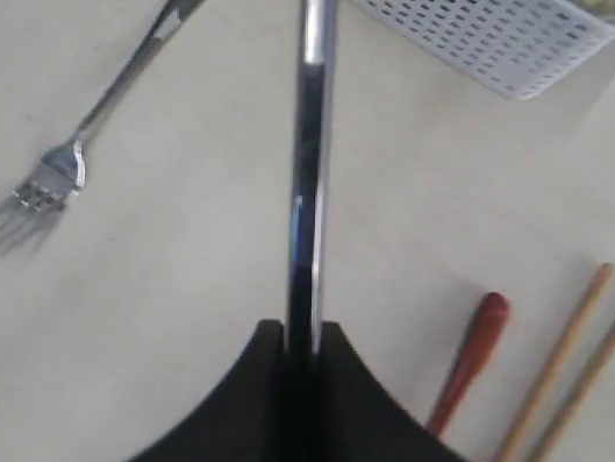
Of the two, pixel 558,240 and pixel 378,393, the farther is pixel 558,240.
Of pixel 587,191 and pixel 35,200, the more remote from the camera is pixel 587,191.
The real-world distance between pixel 35,200 and pixel 378,393 is approximately 10.3 inches.
The estimated depth of pixel 530,171 from the camera is 13.7 inches.
Straight-line distance, pixel 587,191 to pixel 558,240: 1.5 inches.
The distance between the lens and pixel 180,158 is 12.4 inches.
